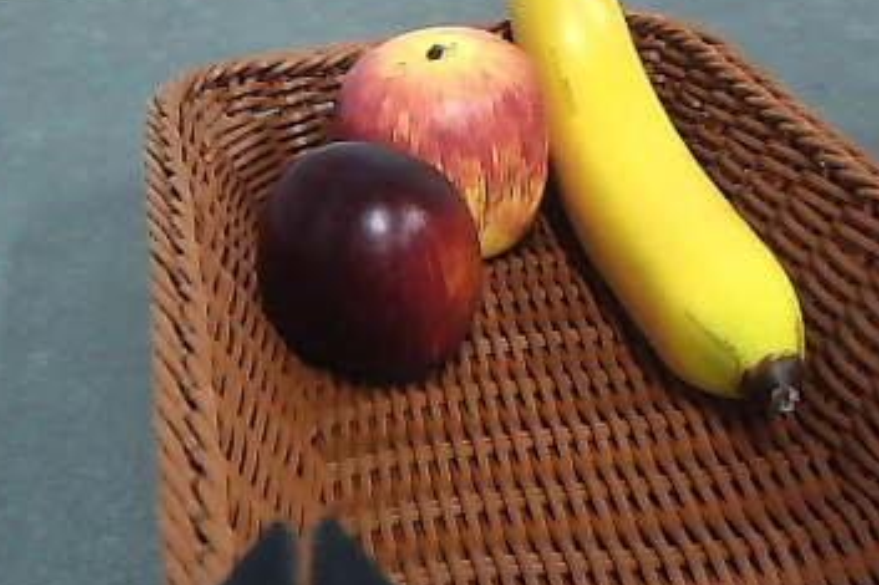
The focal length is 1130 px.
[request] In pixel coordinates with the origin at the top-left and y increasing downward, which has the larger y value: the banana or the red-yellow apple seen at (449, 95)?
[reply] the banana
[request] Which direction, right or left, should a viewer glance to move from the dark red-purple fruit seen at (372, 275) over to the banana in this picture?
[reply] right
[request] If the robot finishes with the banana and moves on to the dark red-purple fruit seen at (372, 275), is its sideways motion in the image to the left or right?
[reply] left
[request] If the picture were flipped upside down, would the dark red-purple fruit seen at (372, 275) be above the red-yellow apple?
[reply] yes
